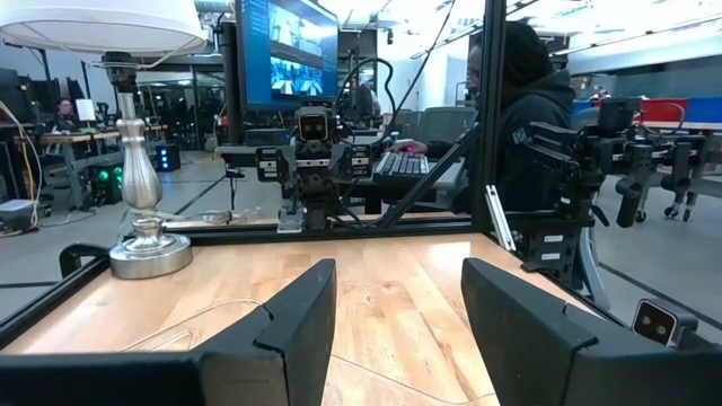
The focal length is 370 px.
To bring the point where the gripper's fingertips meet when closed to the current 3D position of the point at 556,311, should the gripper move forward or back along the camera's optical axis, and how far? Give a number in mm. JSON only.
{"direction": "back", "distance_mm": 39}

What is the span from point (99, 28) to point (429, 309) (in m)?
0.556

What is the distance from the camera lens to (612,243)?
2992 mm

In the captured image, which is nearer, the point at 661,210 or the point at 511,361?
the point at 511,361

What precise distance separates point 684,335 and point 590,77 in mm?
5853

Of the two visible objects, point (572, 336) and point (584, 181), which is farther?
point (584, 181)

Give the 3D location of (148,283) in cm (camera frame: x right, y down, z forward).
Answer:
(-33.7, 12.0, 56.7)

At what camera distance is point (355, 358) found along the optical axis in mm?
396

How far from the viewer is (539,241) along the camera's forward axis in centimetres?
82.5

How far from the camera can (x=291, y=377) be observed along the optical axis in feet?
0.209

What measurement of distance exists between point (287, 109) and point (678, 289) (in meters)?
2.536

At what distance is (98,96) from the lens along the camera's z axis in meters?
4.629

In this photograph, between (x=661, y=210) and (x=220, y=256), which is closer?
(x=220, y=256)

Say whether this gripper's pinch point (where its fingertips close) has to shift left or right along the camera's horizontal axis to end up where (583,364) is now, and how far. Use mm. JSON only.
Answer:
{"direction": "right", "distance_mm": 24}

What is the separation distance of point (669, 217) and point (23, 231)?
6.228 metres

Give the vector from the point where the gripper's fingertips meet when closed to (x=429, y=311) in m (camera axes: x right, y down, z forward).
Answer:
(0.077, 0.121, 0.380)

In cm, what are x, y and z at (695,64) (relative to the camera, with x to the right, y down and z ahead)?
(380.8, -163.5, 416.9)

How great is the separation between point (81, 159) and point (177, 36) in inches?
184.23

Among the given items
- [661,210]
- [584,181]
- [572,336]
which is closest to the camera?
[572,336]

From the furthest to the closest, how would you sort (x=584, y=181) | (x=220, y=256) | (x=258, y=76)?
1. (x=258, y=76)
2. (x=584, y=181)
3. (x=220, y=256)

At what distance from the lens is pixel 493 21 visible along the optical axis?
0.710m

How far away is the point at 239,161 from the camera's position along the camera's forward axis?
120.3 centimetres

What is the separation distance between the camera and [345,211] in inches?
31.44

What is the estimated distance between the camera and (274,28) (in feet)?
3.758

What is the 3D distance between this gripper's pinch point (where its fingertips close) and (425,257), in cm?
57.4

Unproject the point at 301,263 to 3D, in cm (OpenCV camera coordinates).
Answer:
(-11.0, 9.9, 64.7)

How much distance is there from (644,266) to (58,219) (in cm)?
521.4
